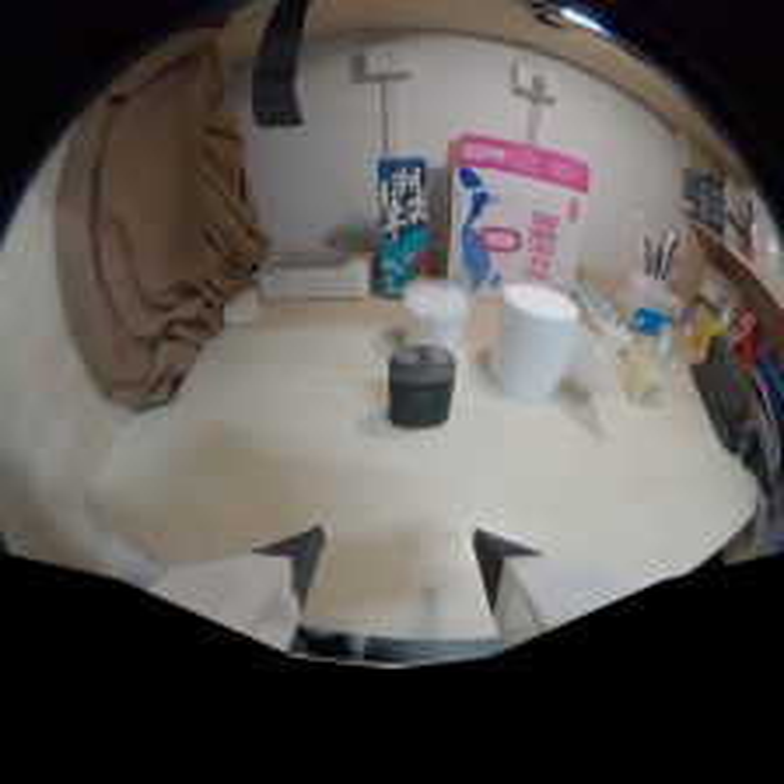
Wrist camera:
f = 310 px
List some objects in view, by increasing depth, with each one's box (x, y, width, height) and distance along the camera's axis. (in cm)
white paper roll: [490, 284, 91, 118]; 25.8 cm
clear plastic cup: [402, 280, 70, 80]; 31.1 cm
blue carton: [378, 158, 49, 140]; 35.4 cm
pink and white box: [448, 136, 144, 165]; 36.5 cm
white router box: [256, 248, 118, 53]; 46.3 cm

